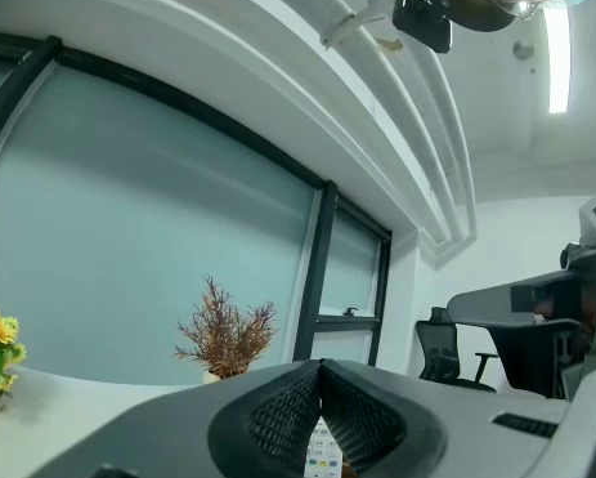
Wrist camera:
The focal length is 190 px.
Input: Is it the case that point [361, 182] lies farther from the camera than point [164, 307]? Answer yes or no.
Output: Yes.
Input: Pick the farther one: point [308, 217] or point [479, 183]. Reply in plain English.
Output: That would be point [479, 183].
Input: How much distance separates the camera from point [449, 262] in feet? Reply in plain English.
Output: 6.9 ft from the camera.
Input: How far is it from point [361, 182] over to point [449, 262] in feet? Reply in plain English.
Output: About 6.4 ft apart.
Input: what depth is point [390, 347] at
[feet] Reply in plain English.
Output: Somewhere near 4.7 ft.
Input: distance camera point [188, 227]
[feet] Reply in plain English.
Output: Roughly 2.5 ft from the viewpoint.
